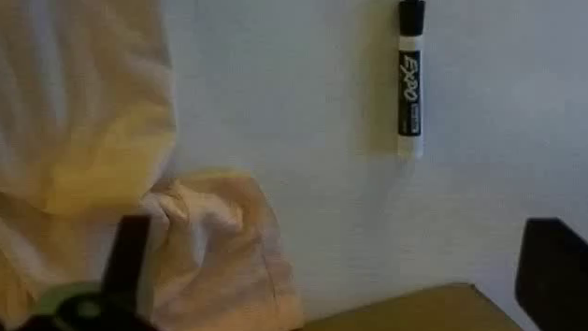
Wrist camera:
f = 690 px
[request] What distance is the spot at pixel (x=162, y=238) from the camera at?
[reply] 19.7 inches.
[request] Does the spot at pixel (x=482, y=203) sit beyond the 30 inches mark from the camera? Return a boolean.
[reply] False
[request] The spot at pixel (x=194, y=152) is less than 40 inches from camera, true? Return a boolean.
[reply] True
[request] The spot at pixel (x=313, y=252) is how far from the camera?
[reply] 22.2 inches.
